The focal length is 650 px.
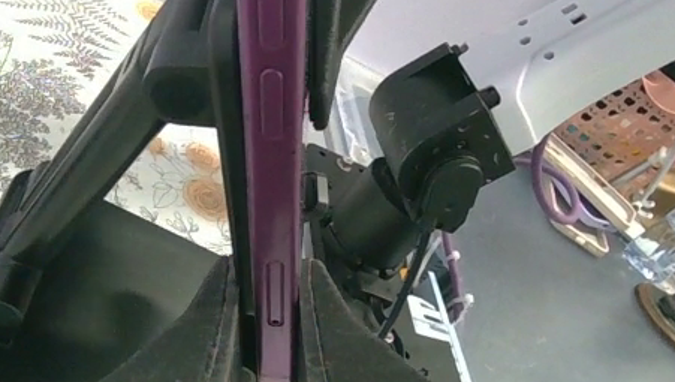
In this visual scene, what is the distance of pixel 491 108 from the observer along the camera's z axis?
36.6 centimetres

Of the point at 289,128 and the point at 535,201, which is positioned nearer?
the point at 289,128

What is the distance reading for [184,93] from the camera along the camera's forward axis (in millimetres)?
105

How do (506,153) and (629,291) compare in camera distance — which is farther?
(629,291)

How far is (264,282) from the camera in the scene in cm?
11.4

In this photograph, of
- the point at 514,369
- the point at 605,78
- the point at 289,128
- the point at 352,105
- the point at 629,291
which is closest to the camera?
the point at 289,128

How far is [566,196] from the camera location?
0.77 meters

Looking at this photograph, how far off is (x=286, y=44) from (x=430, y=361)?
382mm

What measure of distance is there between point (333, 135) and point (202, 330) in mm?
500

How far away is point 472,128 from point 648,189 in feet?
1.81

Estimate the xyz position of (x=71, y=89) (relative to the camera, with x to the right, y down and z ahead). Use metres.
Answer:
(-0.179, -0.068, 0.418)

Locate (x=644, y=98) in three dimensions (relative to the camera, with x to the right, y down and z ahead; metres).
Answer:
(0.371, -0.113, 0.811)

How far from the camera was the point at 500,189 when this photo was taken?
28.36 inches

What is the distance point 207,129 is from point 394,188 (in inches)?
5.95

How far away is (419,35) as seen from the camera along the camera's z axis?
2.402ft

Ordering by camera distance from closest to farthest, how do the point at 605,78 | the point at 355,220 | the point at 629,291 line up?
the point at 605,78 < the point at 355,220 < the point at 629,291

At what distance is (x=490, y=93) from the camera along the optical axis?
367mm

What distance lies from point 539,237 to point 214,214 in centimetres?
40.5

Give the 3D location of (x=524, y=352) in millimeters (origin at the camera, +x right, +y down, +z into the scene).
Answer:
(146, 127, 519)

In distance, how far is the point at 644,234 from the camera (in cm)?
80.7

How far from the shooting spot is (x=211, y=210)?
0.42 meters

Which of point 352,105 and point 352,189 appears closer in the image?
point 352,189

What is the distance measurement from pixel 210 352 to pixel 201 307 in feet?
0.06
